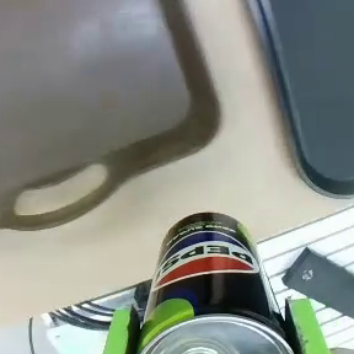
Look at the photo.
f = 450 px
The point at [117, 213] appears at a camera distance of 386 millimeters.
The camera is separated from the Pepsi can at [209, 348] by 123 millimeters.
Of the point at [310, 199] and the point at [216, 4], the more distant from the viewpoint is the point at [310, 199].
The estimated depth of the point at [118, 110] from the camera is 349 millimeters.
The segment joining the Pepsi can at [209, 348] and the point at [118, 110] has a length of 254 millimeters.
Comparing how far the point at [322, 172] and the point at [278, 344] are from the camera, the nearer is the point at [278, 344].
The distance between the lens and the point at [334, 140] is 378 millimeters.
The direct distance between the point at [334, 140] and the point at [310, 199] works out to 59 millimeters.
